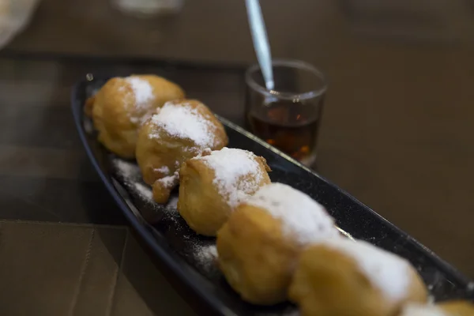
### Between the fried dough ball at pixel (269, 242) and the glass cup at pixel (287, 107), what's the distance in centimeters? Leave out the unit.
15

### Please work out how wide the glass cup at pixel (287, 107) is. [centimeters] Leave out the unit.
5

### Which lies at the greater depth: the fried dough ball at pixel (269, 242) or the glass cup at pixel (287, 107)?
glass cup

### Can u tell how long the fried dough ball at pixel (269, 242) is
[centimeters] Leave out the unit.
5

